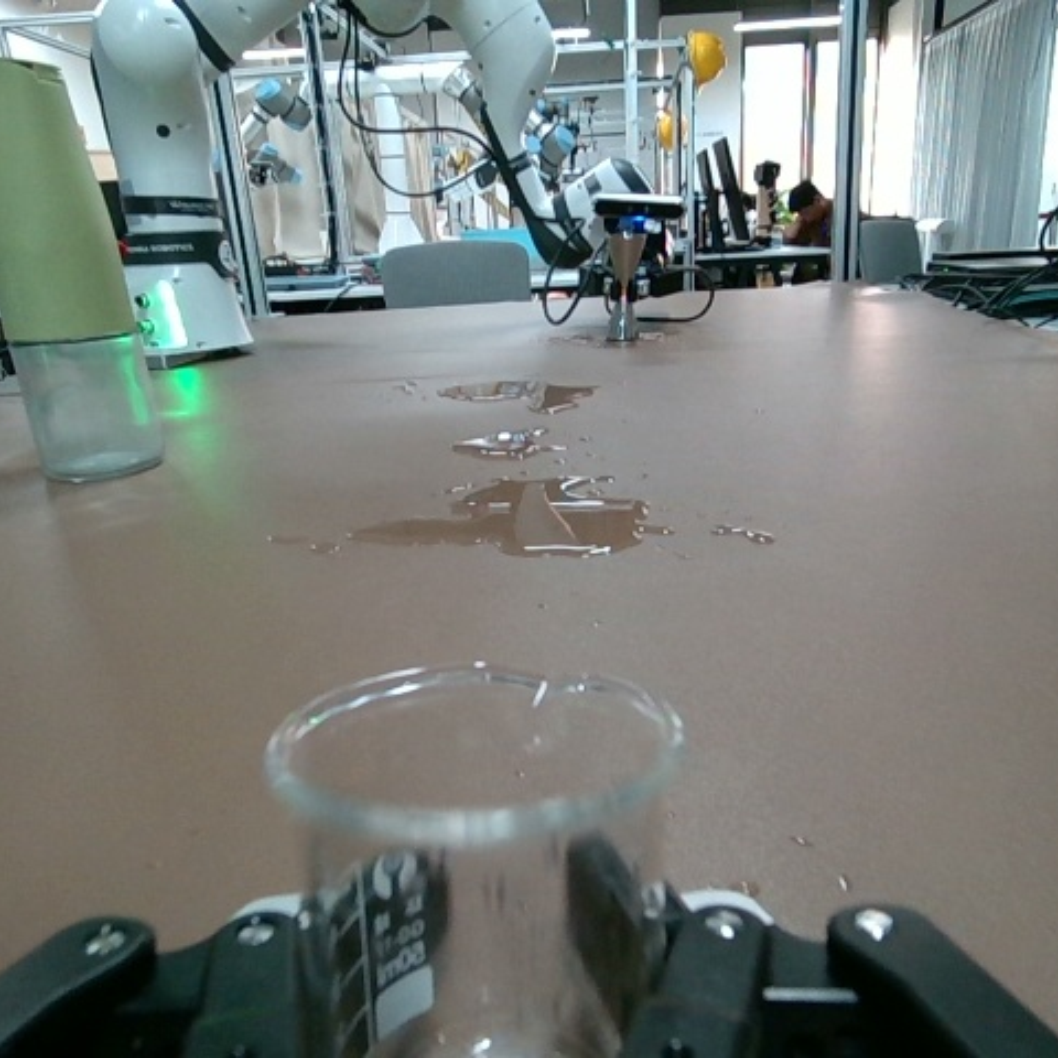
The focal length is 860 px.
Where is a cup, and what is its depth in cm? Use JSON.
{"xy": [521, 920], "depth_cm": 12.6}
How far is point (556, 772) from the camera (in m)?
0.199
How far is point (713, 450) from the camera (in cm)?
50.9
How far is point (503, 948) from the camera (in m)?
0.124
